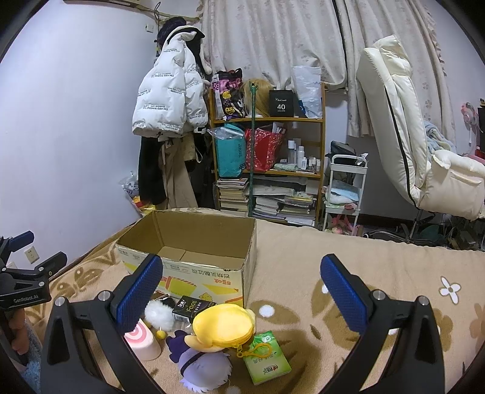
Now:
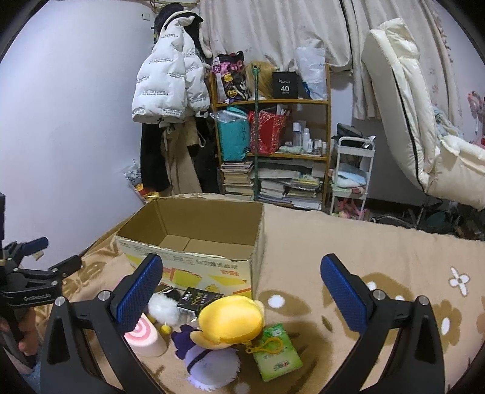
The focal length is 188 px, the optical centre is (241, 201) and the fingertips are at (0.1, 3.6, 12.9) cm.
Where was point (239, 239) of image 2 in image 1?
[232, 253]
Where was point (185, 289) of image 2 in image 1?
[180, 297]
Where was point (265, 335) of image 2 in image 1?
[255, 341]
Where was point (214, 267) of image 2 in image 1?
[208, 276]
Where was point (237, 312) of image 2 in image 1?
[229, 319]
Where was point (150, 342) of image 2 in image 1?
[146, 345]
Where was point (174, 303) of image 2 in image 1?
[169, 310]
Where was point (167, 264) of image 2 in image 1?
[164, 272]
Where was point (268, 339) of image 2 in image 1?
[258, 344]
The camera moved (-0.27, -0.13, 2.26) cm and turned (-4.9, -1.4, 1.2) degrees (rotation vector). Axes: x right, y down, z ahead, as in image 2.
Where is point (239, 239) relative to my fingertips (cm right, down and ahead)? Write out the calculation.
Match in image 1: (232, 253)
Lens distortion: small
With the camera's turn undone = (232, 253) rotated by (4.9, 1.4, -1.2) degrees = (238, 236)
Shift in y = 236 - 239 = -3 px, too small to triangulate
Estimated depth ≈ 38.9 cm
Right of the camera ≈ -0.4 cm
Down from the camera ≈ 8.1 cm
From the fingertips = (right, down, depth) - fingertips = (-0.4, 8.1, 38.9) - (0.1, 3.6, 12.9) = (-0.5, 4.5, 26.0) cm
If I closed now, would that point be between the fingertips? no
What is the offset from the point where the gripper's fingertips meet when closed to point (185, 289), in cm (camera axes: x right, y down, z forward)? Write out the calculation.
Match in image 1: (180, 297)
Lens distortion: too large to triangulate
Estimated depth ≈ 29.3 cm
Right of the camera ≈ -9.8 cm
Down from the camera ≈ 15.4 cm
From the fingertips = (right, down, depth) - fingertips = (-9.8, 15.4, 29.3) - (0.1, 3.6, 12.9) = (-9.9, 11.8, 16.4) cm
If I closed now, would that point be between the fingertips? no
